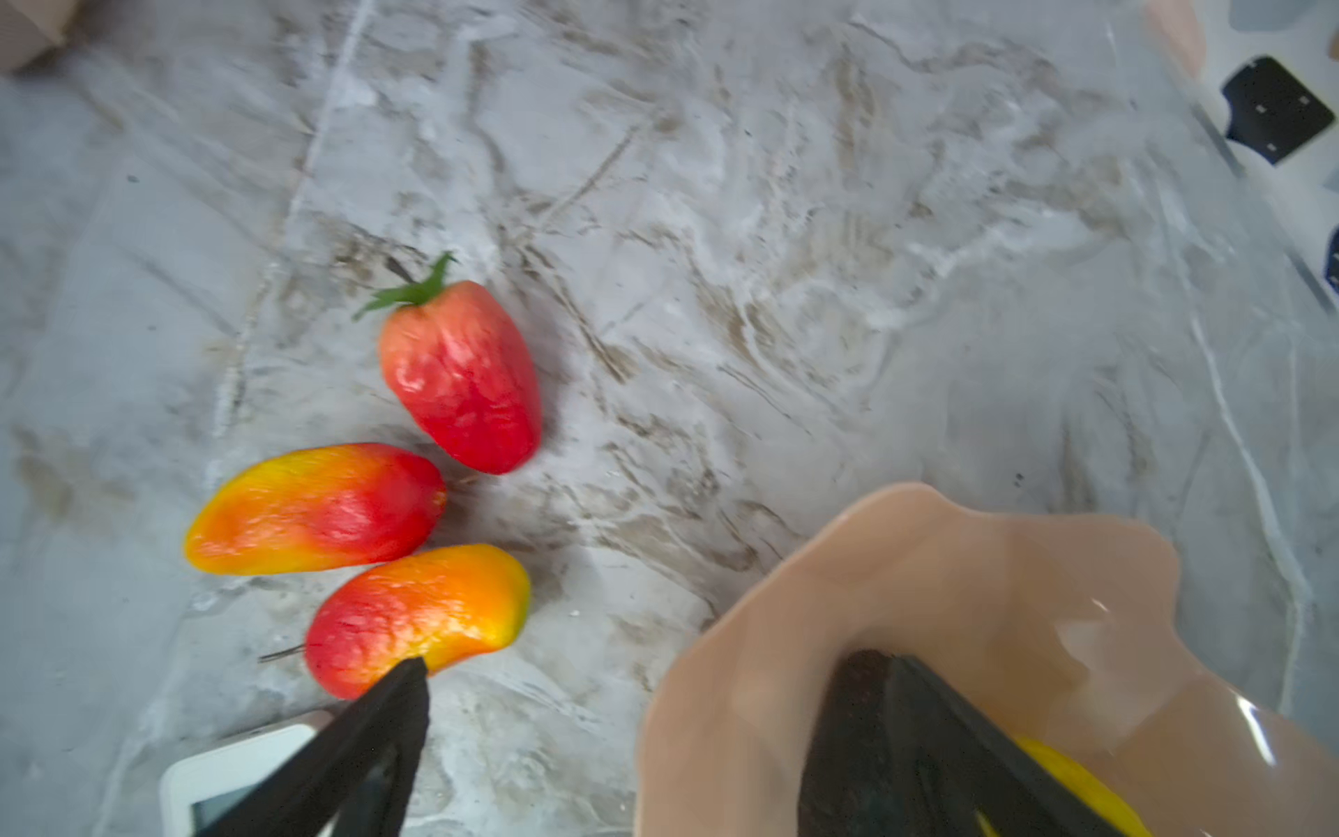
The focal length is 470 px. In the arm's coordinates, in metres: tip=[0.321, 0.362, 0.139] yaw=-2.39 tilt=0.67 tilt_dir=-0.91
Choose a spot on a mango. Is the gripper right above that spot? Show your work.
Mango: pixel (420, 616)
Where the gripper would land: (635, 589)
Offset right in the image ≈ -0.076 m
Offset up in the image ≈ -0.001 m
Image right, in the arm's axes = (cos(yaw), sin(yaw)) = (cos(-2.39), sin(-2.39)) = (-0.731, -0.683)
Image up, in the arm's axes = (-sin(yaw), cos(yaw)) = (0.683, -0.731)
Move = offset right × image right + offset up × image up = -0.076 × (-0.731, -0.683) + (-0.001) × (0.683, -0.731) = (0.055, 0.053) m
Goal = tip + move = (0.321, 0.362) + (0.055, 0.053) = (0.376, 0.415) m
Length of the move = √(0.055² + 0.053²) = 0.076 m
Lined up (within 0.02 m)? 0.076 ≥ 0.02, so no
